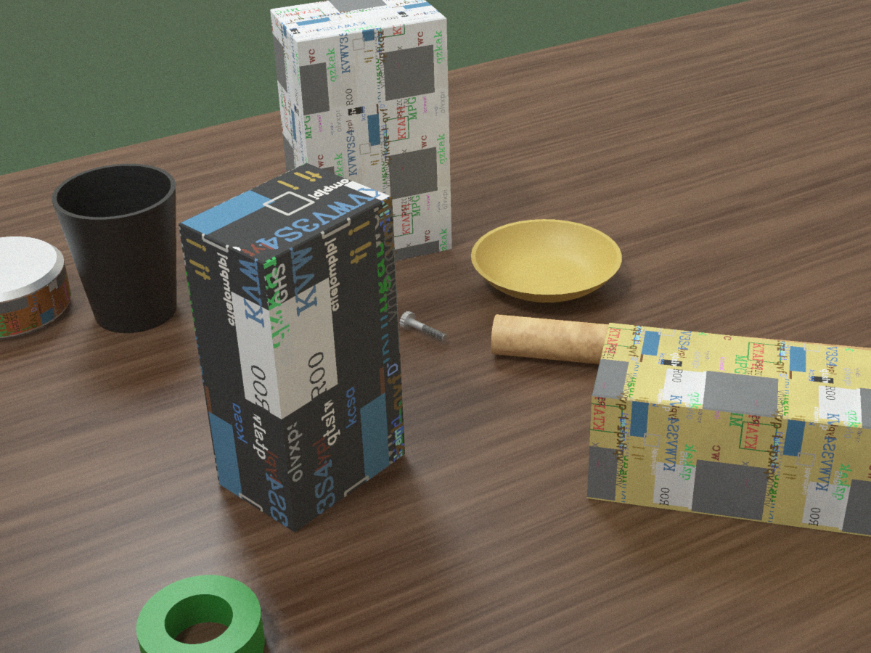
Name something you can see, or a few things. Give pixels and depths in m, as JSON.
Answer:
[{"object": "bolt", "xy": [411, 322], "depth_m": 0.834}, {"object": "bowl", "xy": [546, 260], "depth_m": 0.903}]

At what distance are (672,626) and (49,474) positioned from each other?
1.159 feet

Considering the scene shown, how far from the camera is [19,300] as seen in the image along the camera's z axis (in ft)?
2.72

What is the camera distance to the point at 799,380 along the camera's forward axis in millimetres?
663

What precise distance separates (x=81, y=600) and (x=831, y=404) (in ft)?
1.27

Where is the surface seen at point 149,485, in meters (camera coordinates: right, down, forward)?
(-0.159, 0.088, 0.716)

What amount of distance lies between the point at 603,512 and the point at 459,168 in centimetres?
42.3

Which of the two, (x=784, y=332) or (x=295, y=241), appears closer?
(x=295, y=241)

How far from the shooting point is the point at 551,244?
0.91 m

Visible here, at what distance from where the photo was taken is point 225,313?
63.1cm

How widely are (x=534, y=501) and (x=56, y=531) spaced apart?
25.6 centimetres

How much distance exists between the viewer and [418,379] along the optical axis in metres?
0.79

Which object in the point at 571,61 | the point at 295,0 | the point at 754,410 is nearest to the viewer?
the point at 754,410

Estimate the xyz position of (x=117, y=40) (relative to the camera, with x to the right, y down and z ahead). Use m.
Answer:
(-0.952, -0.857, 3.856)

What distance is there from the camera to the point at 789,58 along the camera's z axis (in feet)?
3.98

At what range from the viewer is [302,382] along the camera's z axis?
640 mm

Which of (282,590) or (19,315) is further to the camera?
(19,315)

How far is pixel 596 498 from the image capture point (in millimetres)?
694
